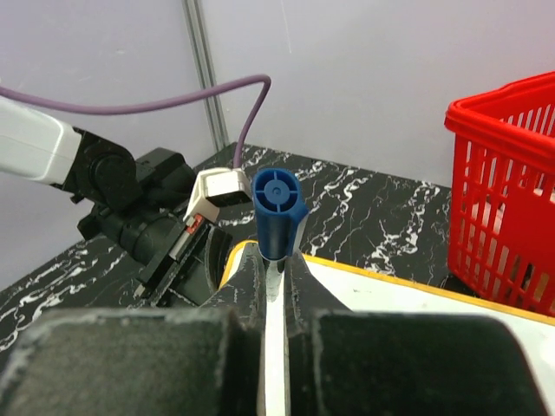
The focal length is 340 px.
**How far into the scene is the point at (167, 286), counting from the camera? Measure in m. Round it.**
0.33 m

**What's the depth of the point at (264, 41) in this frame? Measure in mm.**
704 mm

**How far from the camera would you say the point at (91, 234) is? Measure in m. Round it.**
0.37 m

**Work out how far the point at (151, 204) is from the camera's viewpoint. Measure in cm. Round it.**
37 cm

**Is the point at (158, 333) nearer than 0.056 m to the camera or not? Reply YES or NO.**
YES

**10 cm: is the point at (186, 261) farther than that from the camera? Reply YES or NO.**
YES

